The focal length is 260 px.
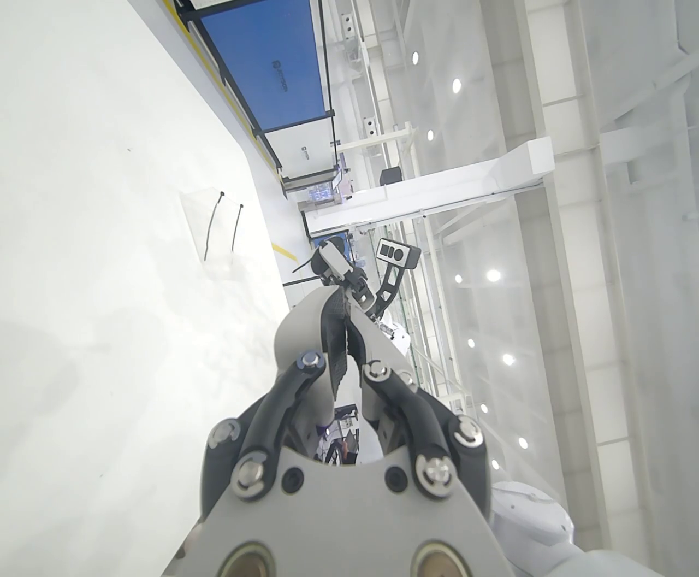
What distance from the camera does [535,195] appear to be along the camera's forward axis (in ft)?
9.78

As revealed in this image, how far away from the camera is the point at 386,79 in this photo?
4.18m

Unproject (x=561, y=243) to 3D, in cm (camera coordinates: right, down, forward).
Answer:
(229.1, -65.7, 258.3)

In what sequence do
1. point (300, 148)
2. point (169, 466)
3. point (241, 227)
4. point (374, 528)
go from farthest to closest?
point (300, 148) → point (241, 227) → point (169, 466) → point (374, 528)

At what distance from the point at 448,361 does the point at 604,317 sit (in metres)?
2.80

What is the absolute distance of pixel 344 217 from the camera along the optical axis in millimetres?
3646

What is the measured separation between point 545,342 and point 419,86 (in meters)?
4.39

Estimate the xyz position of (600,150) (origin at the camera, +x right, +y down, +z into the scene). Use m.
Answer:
(2.483, -1.511, 2.310)

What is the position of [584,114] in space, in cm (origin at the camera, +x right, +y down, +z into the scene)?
(237.4, -189.9, 234.7)

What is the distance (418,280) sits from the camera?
5.07m

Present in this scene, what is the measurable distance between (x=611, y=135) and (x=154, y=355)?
12.055 ft

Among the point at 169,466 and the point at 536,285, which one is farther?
the point at 536,285

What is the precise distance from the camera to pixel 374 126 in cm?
395.2

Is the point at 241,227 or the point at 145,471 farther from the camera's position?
the point at 241,227

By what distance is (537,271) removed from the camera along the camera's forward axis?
3.13 metres

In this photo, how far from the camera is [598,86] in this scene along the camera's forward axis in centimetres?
216.2

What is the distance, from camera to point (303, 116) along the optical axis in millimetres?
2721

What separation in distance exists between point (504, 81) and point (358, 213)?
227.3 cm

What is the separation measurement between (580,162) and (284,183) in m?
3.66

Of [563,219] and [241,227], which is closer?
[241,227]

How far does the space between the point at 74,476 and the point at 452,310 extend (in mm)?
5189

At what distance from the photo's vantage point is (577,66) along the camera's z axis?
2271mm

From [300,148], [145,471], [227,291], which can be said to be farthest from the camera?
[300,148]
